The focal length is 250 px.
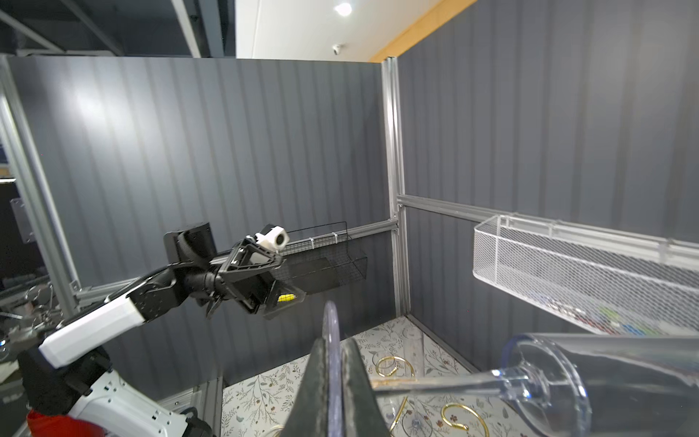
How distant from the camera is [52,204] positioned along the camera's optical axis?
0.61m

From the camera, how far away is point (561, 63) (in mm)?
451

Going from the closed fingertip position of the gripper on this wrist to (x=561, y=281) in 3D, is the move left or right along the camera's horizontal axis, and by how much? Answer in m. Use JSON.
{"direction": "right", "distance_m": 0.387}

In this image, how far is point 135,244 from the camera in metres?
0.69

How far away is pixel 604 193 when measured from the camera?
43.0 centimetres

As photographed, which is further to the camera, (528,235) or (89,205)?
(89,205)

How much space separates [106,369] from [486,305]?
35.59 inches

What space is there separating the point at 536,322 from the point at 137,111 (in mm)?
1119

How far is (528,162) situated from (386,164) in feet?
1.60

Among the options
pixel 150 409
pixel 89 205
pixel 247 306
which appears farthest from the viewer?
pixel 89 205

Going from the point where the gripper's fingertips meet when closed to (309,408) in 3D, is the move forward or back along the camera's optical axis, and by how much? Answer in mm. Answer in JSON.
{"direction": "back", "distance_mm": 34}

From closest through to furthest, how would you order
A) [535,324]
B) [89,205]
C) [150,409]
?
1. [150,409]
2. [535,324]
3. [89,205]

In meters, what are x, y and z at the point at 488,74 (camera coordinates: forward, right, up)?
(0.581, 0.361, 0.309)

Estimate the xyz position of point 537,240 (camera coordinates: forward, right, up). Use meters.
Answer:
(0.517, 0.427, -0.054)

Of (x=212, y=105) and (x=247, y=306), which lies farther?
(x=212, y=105)

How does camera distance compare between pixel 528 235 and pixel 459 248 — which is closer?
pixel 528 235

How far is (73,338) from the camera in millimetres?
407

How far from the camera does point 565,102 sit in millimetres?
455

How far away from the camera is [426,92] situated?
2.523 ft

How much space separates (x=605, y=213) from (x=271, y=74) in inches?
33.54

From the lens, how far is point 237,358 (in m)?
0.85

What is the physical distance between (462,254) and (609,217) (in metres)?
0.35

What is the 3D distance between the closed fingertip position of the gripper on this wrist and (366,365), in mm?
835

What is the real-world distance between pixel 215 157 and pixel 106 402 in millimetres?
563

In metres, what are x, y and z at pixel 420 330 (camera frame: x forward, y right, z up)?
(0.903, 0.309, -0.407)

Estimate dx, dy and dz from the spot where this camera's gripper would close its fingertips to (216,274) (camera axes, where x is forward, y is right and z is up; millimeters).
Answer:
(316, -201, -45)

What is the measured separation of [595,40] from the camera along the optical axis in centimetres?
40.6
